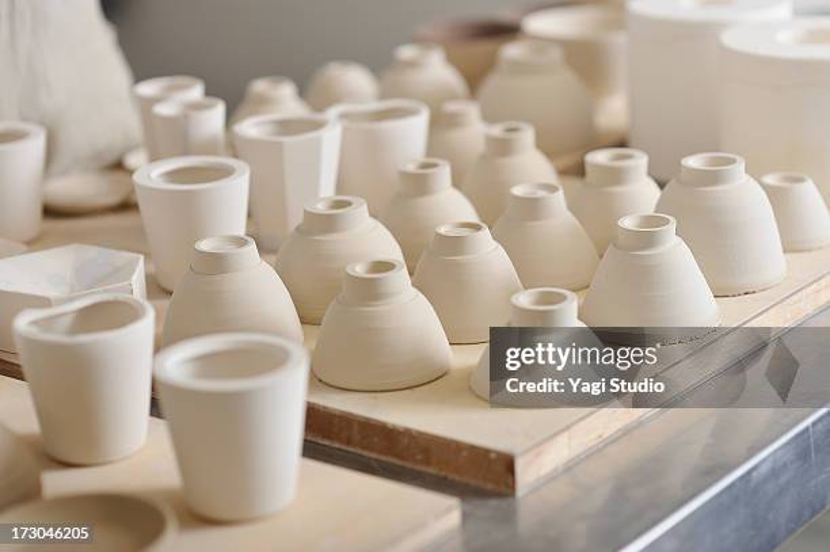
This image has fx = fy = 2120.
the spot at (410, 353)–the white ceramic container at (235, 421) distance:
0.23 m
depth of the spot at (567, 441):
1.40 m
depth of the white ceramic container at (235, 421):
1.26 m
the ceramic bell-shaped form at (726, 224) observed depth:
1.61 m
